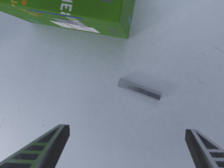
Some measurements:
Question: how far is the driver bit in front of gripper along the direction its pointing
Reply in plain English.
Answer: The forward offset of the driver bit from the gripper's fingertips along the tool axis is 0.085 m.

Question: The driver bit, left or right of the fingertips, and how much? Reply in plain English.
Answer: The left-right offset of the driver bit with respect to the end effector is 0.010 m to the right.

